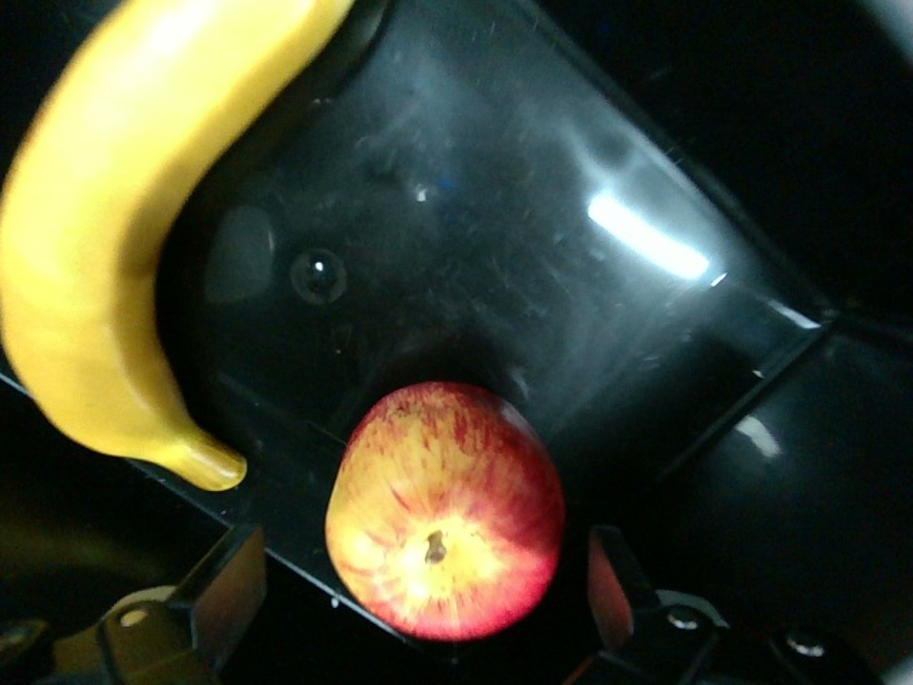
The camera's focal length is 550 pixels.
| sideways alignment to the apple (cm) | 0.6 to the right |
| up-down alignment to the apple, tool frame (cm) | 2.4 up |
